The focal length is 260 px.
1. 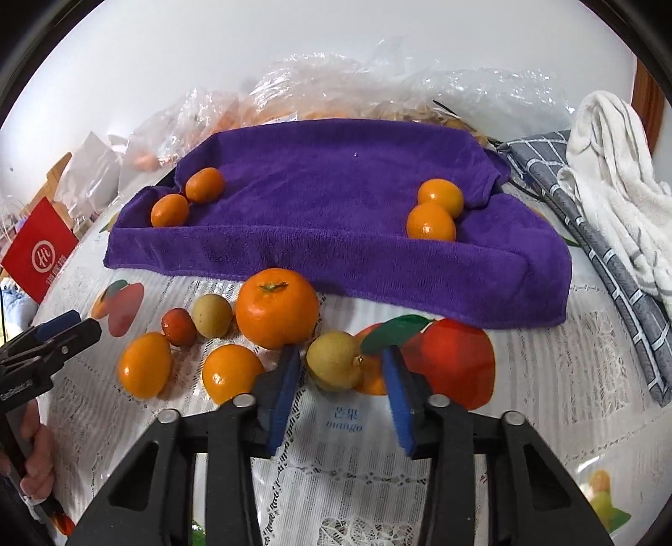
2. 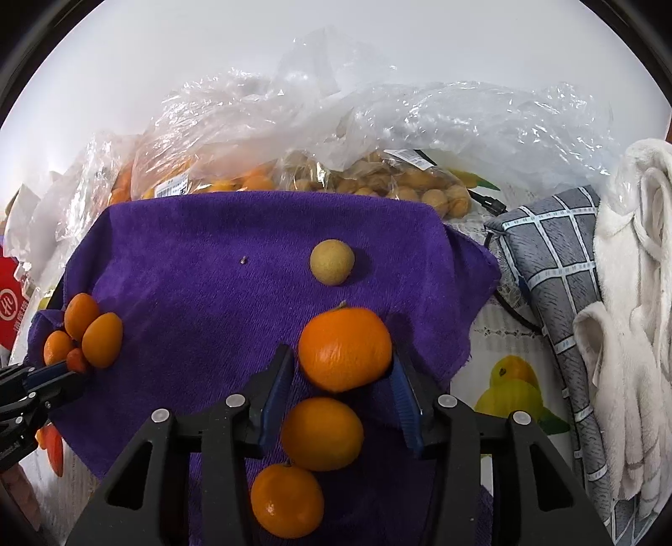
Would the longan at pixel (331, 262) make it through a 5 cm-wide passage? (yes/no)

Yes

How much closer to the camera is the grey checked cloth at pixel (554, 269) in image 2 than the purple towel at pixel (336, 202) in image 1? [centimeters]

8.2 cm

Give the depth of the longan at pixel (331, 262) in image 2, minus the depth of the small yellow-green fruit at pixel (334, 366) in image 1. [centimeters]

4.0 cm

